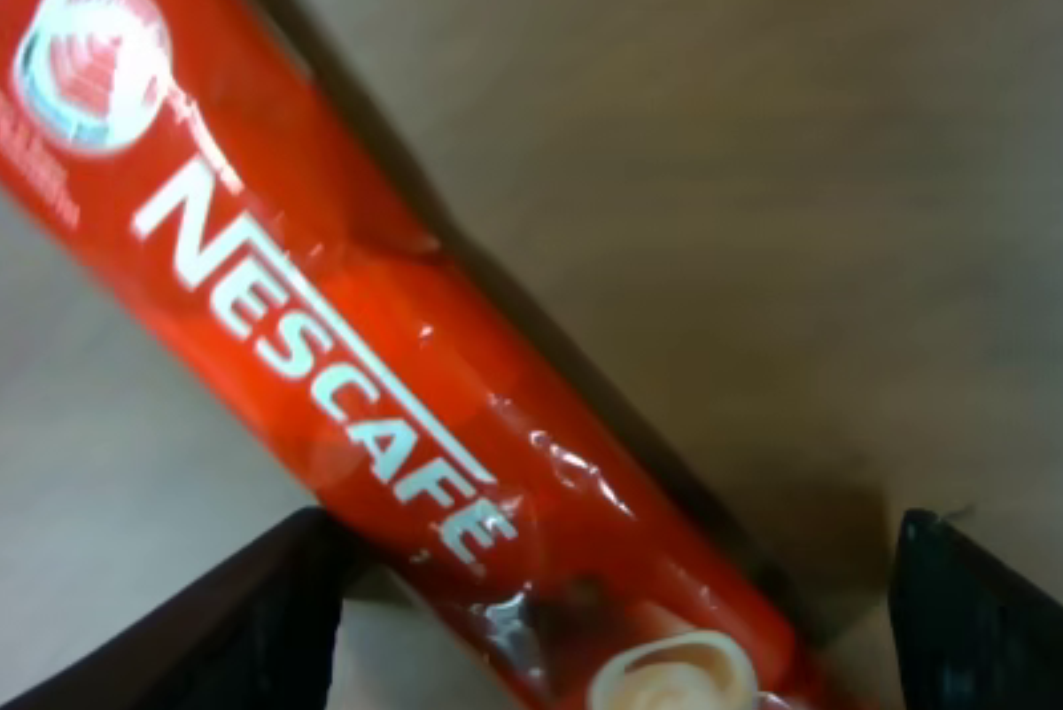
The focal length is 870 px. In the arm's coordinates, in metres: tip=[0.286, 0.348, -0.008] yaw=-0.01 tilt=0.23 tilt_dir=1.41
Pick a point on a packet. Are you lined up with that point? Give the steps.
Packet: at (49, 17)
Where the gripper would land: (614, 549)
Error right in the image: about -0.051 m
Error up in the image: about 0.056 m
Image right, in the arm's axes = (cos(yaw), sin(yaw)) = (cos(-0.01), sin(-0.01)) = (1.000, -0.010)
Image up, in the arm's axes = (-sin(yaw), cos(yaw)) = (0.010, 1.000)
Move = error right * image right + error up * image up = -0.051 * (1.000, -0.010) + 0.056 * (0.010, 1.000) = (-0.050, 0.057) m
Goal = tip + move = (0.286, 0.348) + (-0.050, 0.057) = (0.236, 0.405) m
Distance to move = sqrt((-0.050)^2 + 0.057^2) = 0.076 m
Lined up (within 0.02 m)? 0.076 >= 0.02, so no
